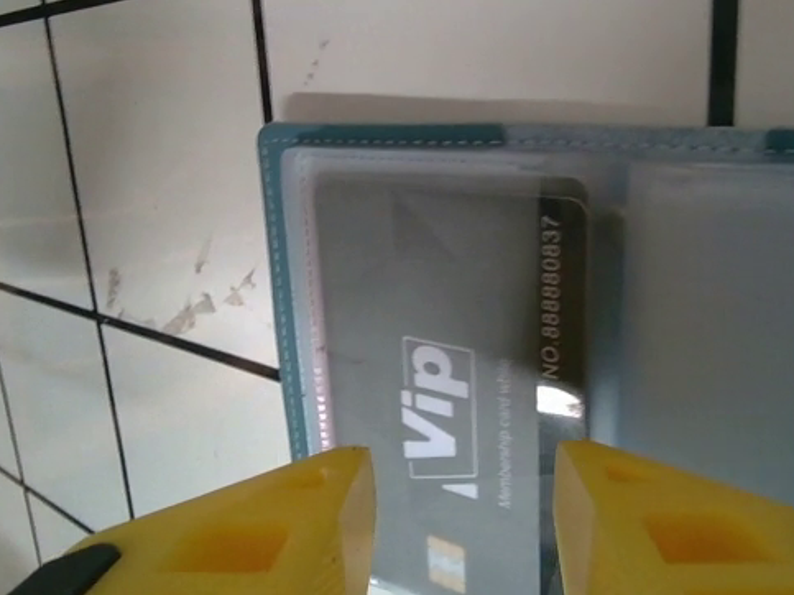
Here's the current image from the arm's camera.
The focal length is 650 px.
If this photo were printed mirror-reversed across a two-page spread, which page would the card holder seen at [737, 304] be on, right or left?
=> left
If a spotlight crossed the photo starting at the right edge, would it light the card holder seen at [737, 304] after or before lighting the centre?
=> before
